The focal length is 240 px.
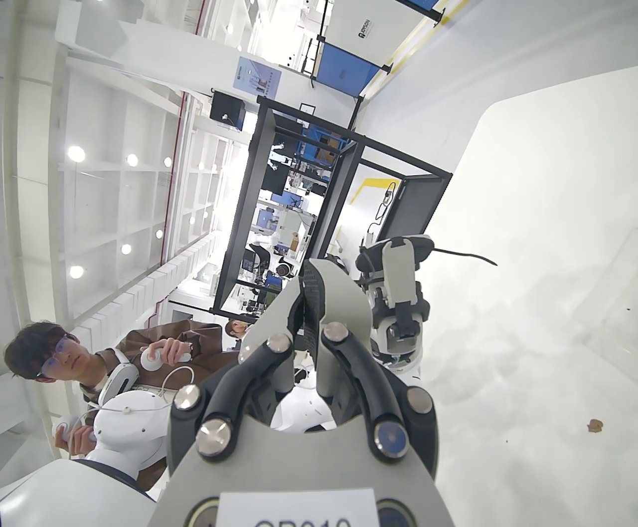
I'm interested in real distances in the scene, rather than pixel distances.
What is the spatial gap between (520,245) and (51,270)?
403.5 cm

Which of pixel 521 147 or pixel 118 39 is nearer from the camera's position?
pixel 521 147

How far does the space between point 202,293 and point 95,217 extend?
2282mm

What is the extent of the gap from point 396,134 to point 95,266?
430.3cm

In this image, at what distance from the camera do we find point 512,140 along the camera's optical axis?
14.13 inches

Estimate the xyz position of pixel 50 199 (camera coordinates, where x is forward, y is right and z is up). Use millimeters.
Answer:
(2433, -2867, 664)

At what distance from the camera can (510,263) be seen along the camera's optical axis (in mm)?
318

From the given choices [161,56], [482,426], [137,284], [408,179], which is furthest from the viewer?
[137,284]

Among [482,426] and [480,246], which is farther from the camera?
[480,246]

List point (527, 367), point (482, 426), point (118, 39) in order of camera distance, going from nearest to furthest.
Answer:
point (527, 367)
point (482, 426)
point (118, 39)

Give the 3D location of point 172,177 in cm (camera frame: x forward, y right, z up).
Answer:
(438.0, -260.8, 151.4)

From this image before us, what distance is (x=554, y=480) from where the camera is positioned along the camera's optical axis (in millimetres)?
199

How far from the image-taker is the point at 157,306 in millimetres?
4507

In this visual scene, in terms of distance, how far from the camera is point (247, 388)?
0.07 metres

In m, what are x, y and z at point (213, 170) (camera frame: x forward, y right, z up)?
(5.050, -2.113, 1.877)

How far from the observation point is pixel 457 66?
1606 millimetres

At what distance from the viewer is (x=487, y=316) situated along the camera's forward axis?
1.089 feet

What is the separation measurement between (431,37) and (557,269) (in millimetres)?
2891

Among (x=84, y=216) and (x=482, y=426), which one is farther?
(x=84, y=216)

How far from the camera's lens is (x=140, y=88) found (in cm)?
318.8

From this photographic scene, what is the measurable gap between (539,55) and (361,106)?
2.88 metres

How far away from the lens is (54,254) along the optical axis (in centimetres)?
264.9

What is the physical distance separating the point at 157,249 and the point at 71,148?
2.40m
